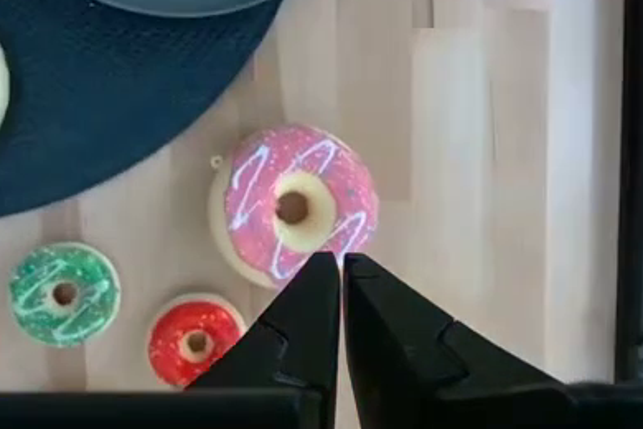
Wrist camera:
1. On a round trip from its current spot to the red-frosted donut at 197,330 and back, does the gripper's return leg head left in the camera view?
no
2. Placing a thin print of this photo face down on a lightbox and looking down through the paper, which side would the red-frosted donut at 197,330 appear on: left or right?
right
